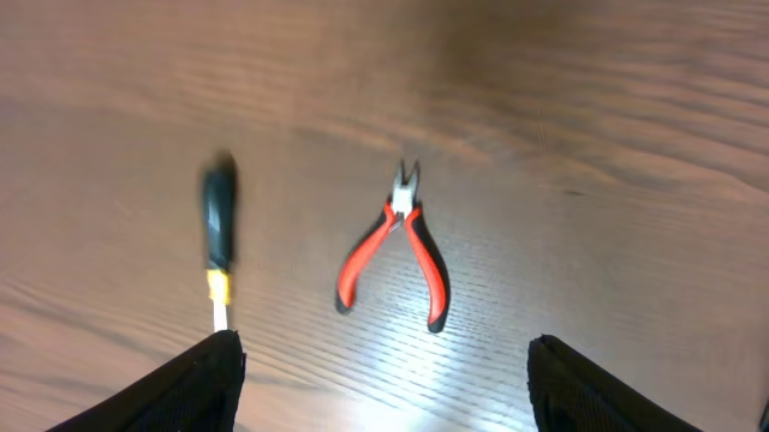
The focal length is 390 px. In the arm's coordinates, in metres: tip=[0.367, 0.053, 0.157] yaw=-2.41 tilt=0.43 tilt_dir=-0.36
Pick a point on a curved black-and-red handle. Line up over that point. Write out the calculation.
Curved black-and-red handle: at (423, 244)
Where the gripper would land: (438, 248)
Gap right in the picture ≈ -0.009 m
Gap up in the picture ≈ 0.004 m
Picture right, in the arm's axes = (cos(yaw), sin(yaw)) = (cos(-2.41), sin(-2.41)) = (-0.744, -0.668)
Picture up, in the arm's axes = (-sin(yaw), cos(yaw)) = (0.668, -0.744)
Move = gap right * picture right + gap up * picture up = -0.009 * (-0.744, -0.668) + 0.004 * (0.668, -0.744) = (0.009, 0.003) m
New position = tip + move = (0.367, 0.053) + (0.009, 0.003) = (0.376, 0.056) m
Length of the move = sqrt(0.009^2 + 0.003^2) = 0.009 m
Lined up already (within 0.02 m)? 0.009 < 0.02, so yes
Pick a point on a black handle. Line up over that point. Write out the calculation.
Black handle: at (220, 184)
Where the gripper would land: (438, 248)
Gap right in the picture ≈ -0.150 m
Gap up in the picture ≈ 0.042 m
Picture right, in the arm's axes = (cos(yaw), sin(yaw)) = (cos(-2.41), sin(-2.41)) = (-0.744, -0.668)
Picture up, in the arm's axes = (-sin(yaw), cos(yaw)) = (0.668, -0.744)
Move = gap right * picture right + gap up * picture up = -0.150 * (-0.744, -0.668) + 0.042 * (0.668, -0.744) = (0.140, 0.069) m
New position = tip + move = (0.367, 0.053) + (0.140, 0.069) = (0.507, 0.122) m
Length of the move = sqrt(0.140^2 + 0.069^2) = 0.156 m
Lined up already (within 0.02 m)? 0.156 >= 0.02, so no
